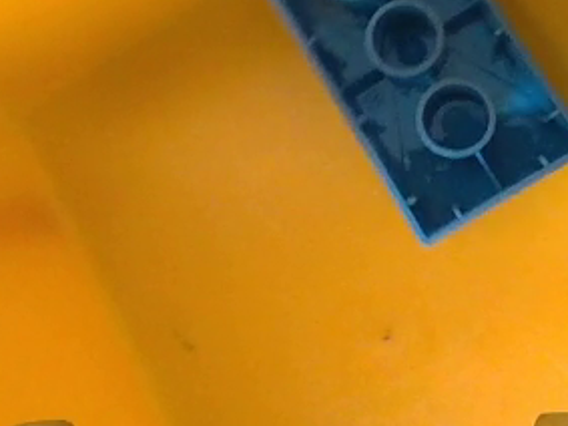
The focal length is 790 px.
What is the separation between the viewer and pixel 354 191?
0.16m

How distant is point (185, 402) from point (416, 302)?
57 millimetres

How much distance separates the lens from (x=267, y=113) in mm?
164

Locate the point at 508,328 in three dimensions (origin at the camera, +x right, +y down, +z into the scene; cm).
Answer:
(4.6, 2.3, 16.1)

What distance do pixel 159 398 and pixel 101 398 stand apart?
0.02 m

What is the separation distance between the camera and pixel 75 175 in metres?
0.17

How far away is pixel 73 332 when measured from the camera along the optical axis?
0.16 meters

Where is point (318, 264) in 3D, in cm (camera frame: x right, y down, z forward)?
(0.7, 1.1, 16.8)

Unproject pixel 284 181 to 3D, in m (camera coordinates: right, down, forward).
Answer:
(0.000, -0.007, 0.166)

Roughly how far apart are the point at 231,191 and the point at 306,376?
0.141 ft

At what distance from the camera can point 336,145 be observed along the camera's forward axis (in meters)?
0.16

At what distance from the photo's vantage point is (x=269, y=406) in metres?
0.17

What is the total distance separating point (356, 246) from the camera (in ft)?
0.54

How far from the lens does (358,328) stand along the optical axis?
0.17 m

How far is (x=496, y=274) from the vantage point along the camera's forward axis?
0.523 feet

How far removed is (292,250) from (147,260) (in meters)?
0.03

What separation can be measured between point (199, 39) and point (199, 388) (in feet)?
0.25
